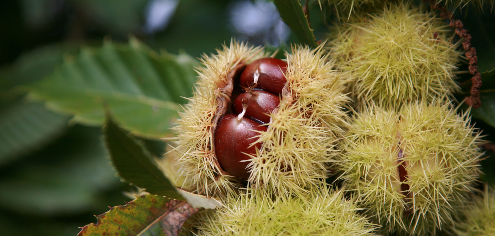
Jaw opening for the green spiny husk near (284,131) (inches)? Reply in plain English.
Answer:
The green spiny husk near (284,131) measures 2.9 inches across.
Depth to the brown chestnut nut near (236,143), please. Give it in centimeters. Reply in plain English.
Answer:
From the lens, the brown chestnut nut near (236,143) is about 14.1 centimeters away.
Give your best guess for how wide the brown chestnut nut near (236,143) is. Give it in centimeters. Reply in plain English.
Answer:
A gripper closing on the brown chestnut nut near (236,143) needs an opening of about 2.5 centimeters.
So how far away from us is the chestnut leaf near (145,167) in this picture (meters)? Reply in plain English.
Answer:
The chestnut leaf near (145,167) lies at roughly 0.124 meters from the camera.
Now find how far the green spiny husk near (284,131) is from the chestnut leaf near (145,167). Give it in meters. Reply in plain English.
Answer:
The green spiny husk near (284,131) lies at a distance from the chestnut leaf near (145,167) of about 0.053 meters.
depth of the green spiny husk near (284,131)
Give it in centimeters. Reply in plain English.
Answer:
In camera coordinates, the green spiny husk near (284,131) has a depth of 13.6 centimeters.
